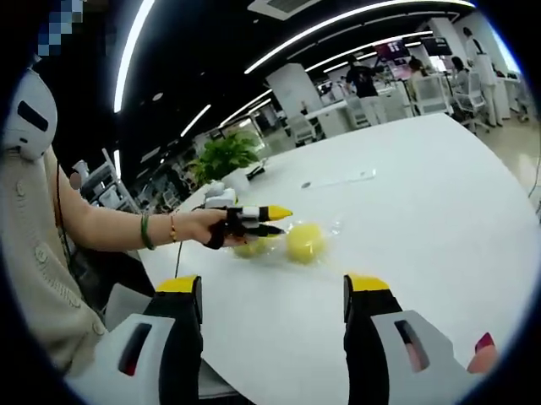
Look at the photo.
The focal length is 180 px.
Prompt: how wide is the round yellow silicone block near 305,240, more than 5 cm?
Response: Yes.

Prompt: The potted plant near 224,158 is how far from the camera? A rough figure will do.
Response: 86 cm.

